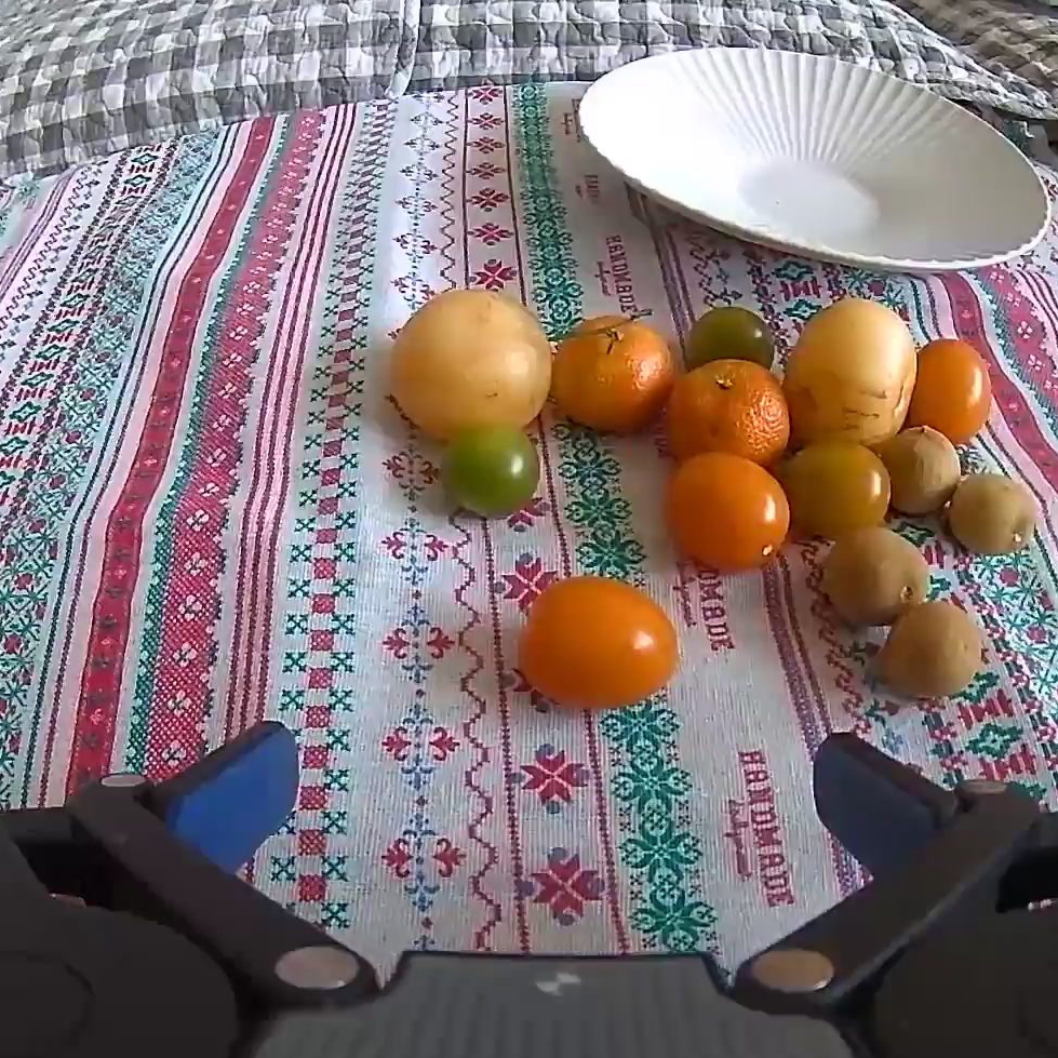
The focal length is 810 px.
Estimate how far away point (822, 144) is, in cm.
35.3
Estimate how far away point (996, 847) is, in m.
0.075
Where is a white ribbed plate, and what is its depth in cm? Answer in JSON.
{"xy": [805, 153], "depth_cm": 35.3}
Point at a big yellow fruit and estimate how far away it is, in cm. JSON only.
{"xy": [469, 358], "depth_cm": 23.0}
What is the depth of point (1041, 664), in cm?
20.2
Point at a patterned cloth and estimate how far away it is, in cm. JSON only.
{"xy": [79, 495], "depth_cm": 23.9}
